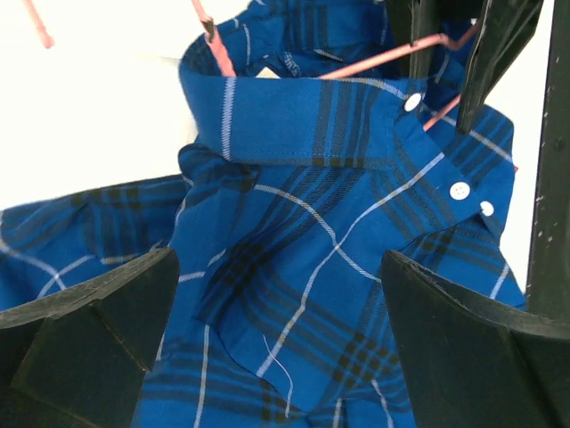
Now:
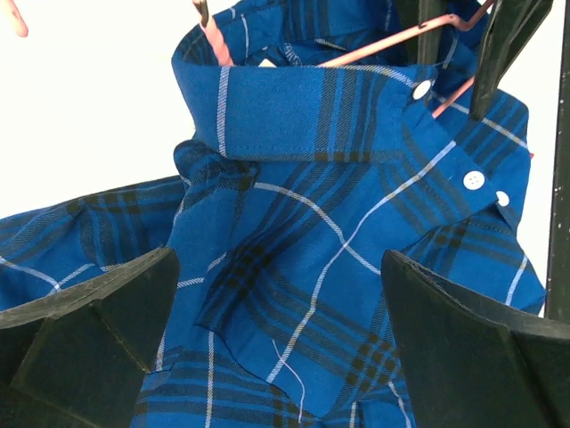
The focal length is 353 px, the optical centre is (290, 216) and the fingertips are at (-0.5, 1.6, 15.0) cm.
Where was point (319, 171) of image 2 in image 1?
[315, 176]
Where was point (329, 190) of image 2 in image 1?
[325, 194]
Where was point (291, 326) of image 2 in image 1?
[282, 323]
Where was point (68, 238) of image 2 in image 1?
[70, 230]
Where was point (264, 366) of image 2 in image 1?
[255, 361]
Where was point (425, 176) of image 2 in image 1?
[414, 185]
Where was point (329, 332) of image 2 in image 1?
[318, 330]
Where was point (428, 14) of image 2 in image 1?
[420, 34]
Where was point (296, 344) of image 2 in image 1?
[285, 341]
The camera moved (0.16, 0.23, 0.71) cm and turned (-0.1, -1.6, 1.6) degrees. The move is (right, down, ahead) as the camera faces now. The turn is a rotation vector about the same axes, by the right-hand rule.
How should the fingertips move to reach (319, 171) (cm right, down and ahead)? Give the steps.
Match in image 1: (315, 176)
Lens distortion: small
Corrected for the turn = (315, 176) rotated by (0.1, 1.6, -1.6) degrees = (324, 174)
Disparity in x = 324 - 319 = 5 px, too small to triangulate
Depth ≈ 20.4 cm
Right of the camera = (x - centre x) · depth / focal length = (319 - 290) · 20.4 / 353 = 1.7 cm
Down from the camera = (y - centre y) · depth / focal length = (171 - 216) · 20.4 / 353 = -2.6 cm
From the fingertips = (right, down, depth) - fingertips = (1.7, -2.6, 20.4) - (-0.5, 1.6, 15.0) = (2.2, -4.2, 5.4) cm
Would closing now pinch that exact spot? no
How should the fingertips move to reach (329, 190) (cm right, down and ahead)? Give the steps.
Match in image 1: (325, 194)
Lens distortion: small
Corrected for the turn = (325, 194) rotated by (0.1, 1.6, -1.6) degrees = (334, 192)
Disparity in x = 334 - 329 = 5 px, too small to triangulate
Depth ≈ 20.8 cm
Right of the camera = (x - centre x) · depth / focal length = (329 - 290) · 20.8 / 353 = 2.3 cm
Down from the camera = (y - centre y) · depth / focal length = (190 - 216) · 20.8 / 353 = -1.5 cm
From the fingertips = (right, down, depth) - fingertips = (2.3, -1.5, 20.8) - (-0.5, 1.6, 15.0) = (2.8, -3.1, 5.8) cm
Would closing now pinch that exact spot? no
